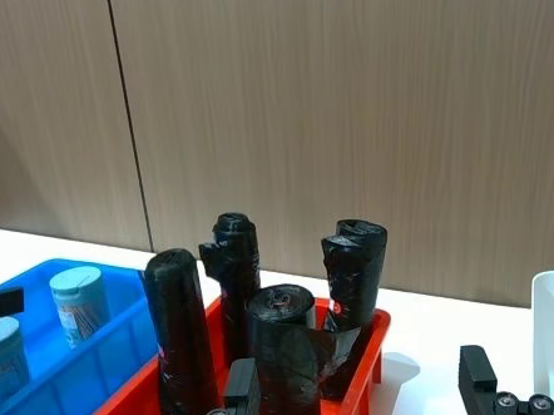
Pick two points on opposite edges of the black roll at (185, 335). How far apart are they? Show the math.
Actual size ≈ 3.7 cm
Edge pixels: (158, 340), (207, 332)
Size in pixels = √((207 − 158)² + (340 − 332)²) = 50 px
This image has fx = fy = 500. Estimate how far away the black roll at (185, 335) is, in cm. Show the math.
Distance from the camera = focal length × actual size ÷ size in pixels = 500 × 3.7 ÷ 50 = 37.0 cm
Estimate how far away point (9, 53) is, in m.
0.71
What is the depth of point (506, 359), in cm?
52.1
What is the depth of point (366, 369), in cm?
40.2
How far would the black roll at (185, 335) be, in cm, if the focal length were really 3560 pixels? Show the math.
Distance from the camera = focal length × actual size ÷ size in pixels = 3560 × 3.7 ÷ 50 = 263.4 cm
